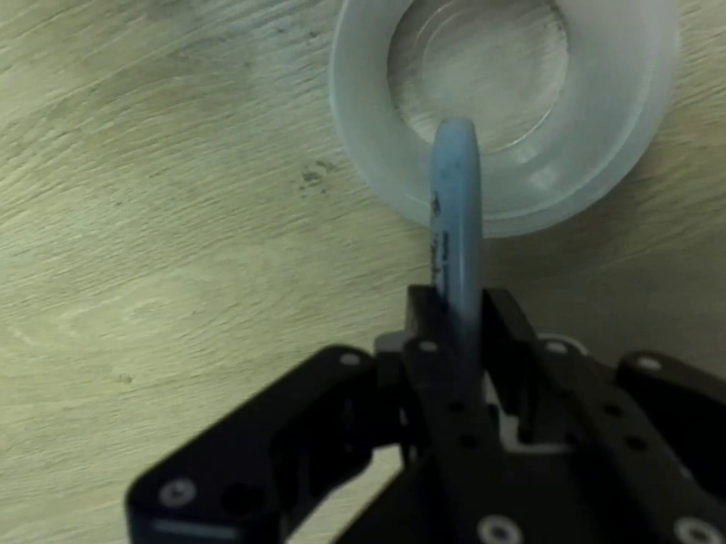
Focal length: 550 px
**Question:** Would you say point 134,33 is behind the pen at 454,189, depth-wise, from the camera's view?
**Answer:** yes

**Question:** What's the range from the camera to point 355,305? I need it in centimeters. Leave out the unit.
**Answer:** 31.9

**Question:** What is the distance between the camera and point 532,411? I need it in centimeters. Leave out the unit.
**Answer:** 12.7

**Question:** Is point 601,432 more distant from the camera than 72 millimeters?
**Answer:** yes

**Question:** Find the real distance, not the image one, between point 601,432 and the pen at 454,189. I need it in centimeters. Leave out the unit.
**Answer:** 8.7

